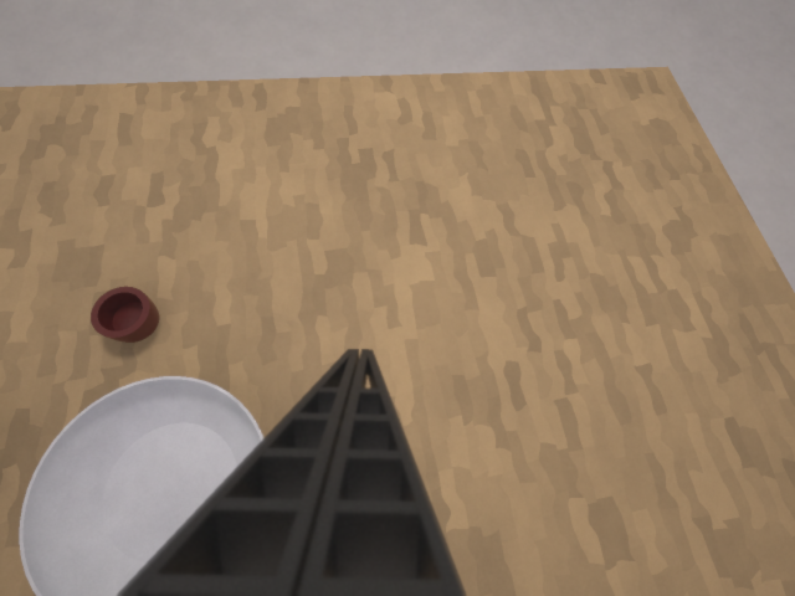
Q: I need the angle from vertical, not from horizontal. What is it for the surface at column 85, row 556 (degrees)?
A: ~54°
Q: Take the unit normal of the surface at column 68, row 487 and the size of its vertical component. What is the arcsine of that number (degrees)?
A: ~47°
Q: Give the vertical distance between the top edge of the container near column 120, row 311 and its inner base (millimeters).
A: ~13 mm
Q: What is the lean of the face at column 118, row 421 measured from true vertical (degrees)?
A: ~49°
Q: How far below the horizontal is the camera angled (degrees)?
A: ~67°
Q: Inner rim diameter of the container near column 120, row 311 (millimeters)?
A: ~24 mm
